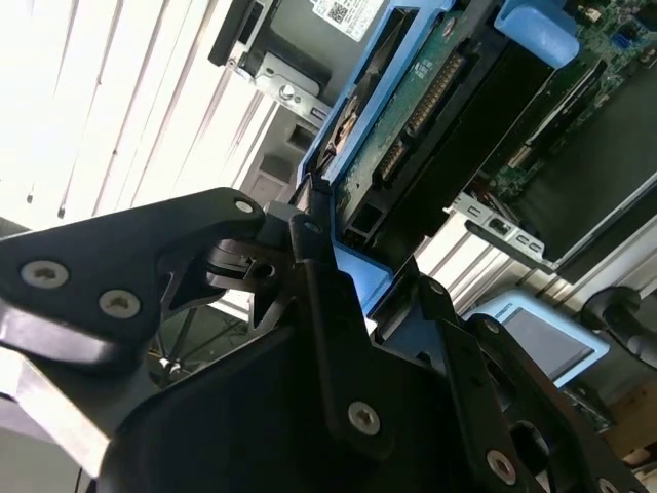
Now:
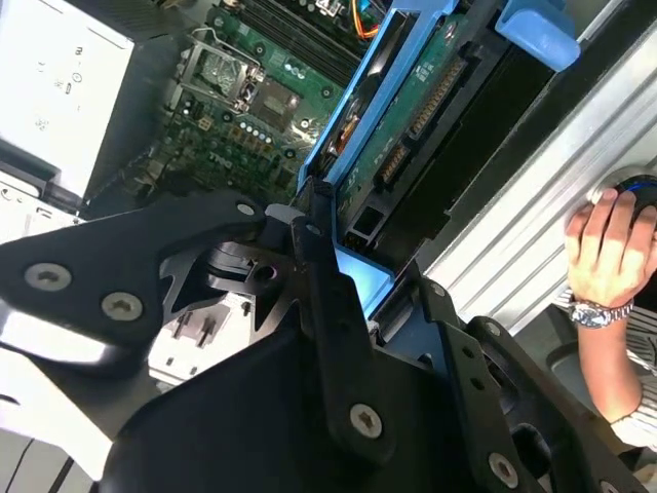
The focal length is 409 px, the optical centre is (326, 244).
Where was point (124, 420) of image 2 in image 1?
on the gripper
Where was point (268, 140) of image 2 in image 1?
hidden
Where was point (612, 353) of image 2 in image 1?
out of view
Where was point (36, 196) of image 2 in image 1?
[314, 95]
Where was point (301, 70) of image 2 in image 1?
out of view
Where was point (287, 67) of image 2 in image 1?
out of view
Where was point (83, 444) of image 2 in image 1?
on the gripper
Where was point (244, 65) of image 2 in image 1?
out of view
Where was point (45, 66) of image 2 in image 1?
out of view
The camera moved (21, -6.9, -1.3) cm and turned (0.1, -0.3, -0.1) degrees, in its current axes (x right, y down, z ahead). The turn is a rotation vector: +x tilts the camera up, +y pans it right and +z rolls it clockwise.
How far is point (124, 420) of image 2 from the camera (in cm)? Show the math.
In image 1: it moves with the camera, so can't triangulate
Depth by eye ~ 6.1 cm
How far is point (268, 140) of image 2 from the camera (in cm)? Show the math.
In image 1: hidden, so can't triangulate
Depth by eye ~ 42.1 cm
